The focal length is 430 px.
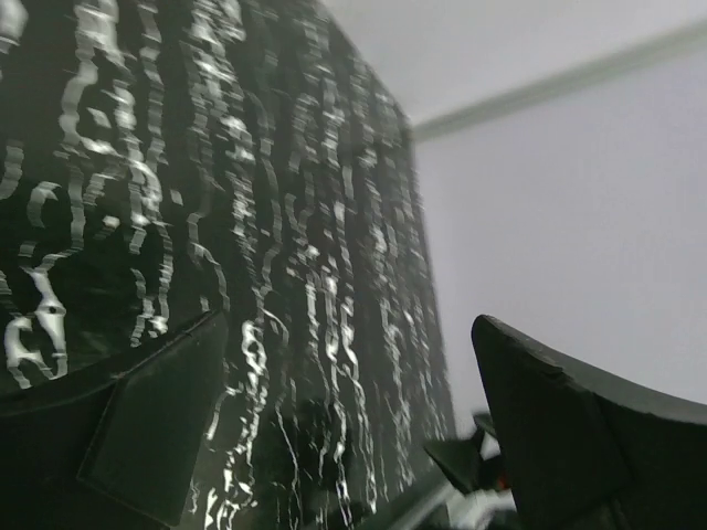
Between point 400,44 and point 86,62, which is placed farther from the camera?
point 400,44

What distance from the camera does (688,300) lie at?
73.2cm

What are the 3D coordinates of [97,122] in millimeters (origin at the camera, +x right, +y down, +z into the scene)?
(-162, -93, 269)

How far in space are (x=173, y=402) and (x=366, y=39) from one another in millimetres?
762

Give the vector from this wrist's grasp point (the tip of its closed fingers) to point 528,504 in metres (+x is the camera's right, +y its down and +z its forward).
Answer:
(0.044, 0.037, -0.047)

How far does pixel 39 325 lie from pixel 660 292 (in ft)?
2.890

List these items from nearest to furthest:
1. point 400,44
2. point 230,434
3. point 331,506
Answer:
point 230,434 < point 331,506 < point 400,44

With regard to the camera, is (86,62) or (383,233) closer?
(86,62)

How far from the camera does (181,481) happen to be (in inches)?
4.45

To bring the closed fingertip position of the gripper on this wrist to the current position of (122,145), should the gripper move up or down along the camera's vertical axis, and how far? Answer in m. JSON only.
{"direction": "up", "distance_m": 0.101}

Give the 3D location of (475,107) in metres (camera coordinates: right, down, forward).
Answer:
(0.265, -0.356, 0.946)

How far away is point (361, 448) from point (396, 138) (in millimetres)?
591

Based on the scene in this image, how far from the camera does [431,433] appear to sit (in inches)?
27.11

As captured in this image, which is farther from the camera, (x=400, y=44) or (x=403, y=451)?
(x=400, y=44)

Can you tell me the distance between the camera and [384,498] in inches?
19.95

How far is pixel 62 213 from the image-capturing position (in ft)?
0.782

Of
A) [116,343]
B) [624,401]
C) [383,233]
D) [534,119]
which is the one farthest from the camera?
[534,119]

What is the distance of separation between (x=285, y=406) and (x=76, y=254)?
0.694ft

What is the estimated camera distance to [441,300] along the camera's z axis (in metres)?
0.900

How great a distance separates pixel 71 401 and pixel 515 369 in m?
0.098

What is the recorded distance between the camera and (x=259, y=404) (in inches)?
13.70

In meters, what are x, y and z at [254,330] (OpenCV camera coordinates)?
(-0.084, 0.052, 0.362)

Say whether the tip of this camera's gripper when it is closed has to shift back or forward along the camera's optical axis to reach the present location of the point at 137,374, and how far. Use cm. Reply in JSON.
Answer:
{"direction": "back", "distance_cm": 6.1}

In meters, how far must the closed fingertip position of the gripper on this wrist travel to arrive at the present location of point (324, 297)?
0.327

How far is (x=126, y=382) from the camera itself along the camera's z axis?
0.278 feet

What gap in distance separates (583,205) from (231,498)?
31.69 inches

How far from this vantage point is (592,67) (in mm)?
850
